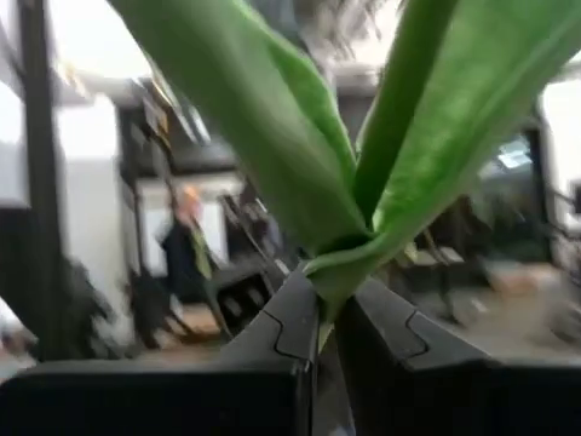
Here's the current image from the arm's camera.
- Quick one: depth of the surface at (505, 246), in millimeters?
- 4928 millimeters
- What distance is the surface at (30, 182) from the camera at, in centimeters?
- 51.9 centimeters
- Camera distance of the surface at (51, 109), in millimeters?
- 538 millimeters
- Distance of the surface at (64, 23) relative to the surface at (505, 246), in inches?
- 201.6 inches
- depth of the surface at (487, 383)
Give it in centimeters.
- 3.7 centimeters
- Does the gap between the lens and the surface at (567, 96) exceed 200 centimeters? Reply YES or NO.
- YES
